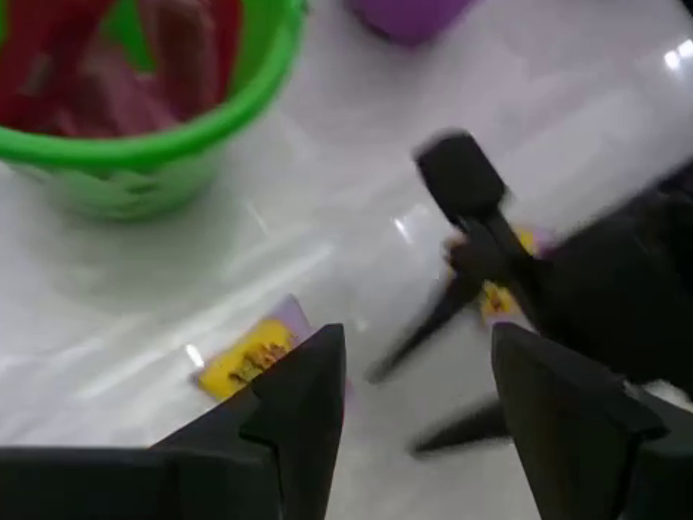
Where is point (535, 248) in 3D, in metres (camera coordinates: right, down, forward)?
(0.146, -0.009, 0.360)

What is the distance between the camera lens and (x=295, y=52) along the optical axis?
20.8 centimetres

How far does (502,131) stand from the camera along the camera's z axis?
41.3cm

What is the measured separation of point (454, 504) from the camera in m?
0.304

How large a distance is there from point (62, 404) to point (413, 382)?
0.206 meters

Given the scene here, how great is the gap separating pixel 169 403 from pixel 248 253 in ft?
0.332

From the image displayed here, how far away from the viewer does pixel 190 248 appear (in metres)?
0.302

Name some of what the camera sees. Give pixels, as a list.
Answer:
- green bucket (119,137)

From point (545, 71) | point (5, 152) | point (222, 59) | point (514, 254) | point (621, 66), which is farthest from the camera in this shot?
point (621, 66)

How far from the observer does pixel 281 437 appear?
6.2 centimetres

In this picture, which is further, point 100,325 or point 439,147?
point 100,325

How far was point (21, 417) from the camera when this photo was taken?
25.1 centimetres

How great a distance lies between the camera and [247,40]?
0.807 feet

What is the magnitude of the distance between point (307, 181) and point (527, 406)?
27.7 centimetres

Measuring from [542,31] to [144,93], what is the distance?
0.386 meters

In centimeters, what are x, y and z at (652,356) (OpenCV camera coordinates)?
(9.8, 3.1, 14.6)

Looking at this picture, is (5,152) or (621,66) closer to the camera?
(5,152)

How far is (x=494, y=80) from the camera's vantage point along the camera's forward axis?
42.7cm
